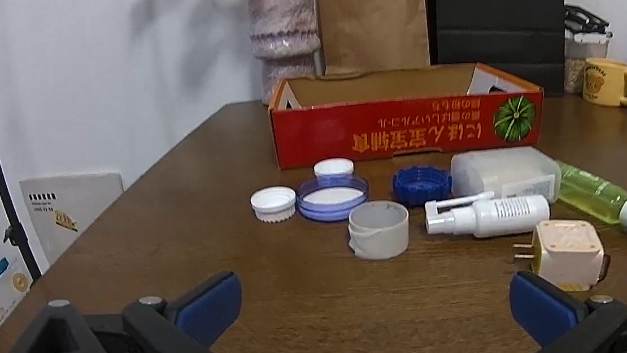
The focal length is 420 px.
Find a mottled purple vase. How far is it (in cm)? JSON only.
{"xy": [283, 13], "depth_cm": 70.3}
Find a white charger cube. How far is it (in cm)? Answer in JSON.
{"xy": [569, 253], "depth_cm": 24.2}
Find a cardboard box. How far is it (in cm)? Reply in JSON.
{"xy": [449, 108], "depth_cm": 47.7}
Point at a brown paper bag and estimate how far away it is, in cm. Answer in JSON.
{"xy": [371, 5], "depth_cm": 76.2}
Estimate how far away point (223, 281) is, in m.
0.126
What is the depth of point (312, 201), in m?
0.392
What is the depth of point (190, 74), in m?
0.865
